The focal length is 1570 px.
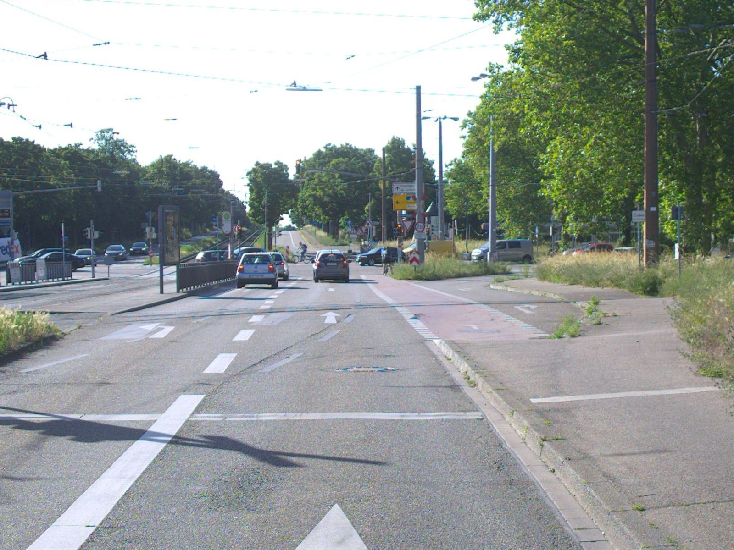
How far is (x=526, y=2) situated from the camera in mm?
56560

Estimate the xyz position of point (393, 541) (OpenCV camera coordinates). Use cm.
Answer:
(14, 135, 799)

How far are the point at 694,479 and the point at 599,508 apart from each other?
2.03 ft

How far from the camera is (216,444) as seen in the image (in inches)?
473

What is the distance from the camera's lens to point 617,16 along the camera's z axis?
5763 centimetres

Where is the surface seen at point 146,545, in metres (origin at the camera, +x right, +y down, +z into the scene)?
(-1.12, 1.36, 7.97)

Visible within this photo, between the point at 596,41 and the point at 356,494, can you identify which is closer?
the point at 356,494

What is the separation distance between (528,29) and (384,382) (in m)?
46.5

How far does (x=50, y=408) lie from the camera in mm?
14537

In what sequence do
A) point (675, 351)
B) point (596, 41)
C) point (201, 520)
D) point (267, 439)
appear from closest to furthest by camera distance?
point (201, 520) → point (267, 439) → point (675, 351) → point (596, 41)

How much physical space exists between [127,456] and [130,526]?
281 centimetres

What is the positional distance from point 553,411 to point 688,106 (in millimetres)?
44064

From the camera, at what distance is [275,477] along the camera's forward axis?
33.8 feet

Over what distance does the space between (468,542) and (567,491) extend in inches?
71.4

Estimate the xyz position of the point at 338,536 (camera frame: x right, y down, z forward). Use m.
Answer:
(-0.15, 1.36, 8.20)

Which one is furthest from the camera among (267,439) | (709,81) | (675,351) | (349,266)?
(349,266)

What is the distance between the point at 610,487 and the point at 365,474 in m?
1.93

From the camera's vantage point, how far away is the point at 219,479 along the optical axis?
10.3m

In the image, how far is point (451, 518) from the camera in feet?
28.8

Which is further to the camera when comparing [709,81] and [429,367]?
[709,81]

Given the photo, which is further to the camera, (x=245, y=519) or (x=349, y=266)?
(x=349, y=266)

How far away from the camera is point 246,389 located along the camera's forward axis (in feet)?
53.6

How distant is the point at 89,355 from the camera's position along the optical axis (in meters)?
21.4
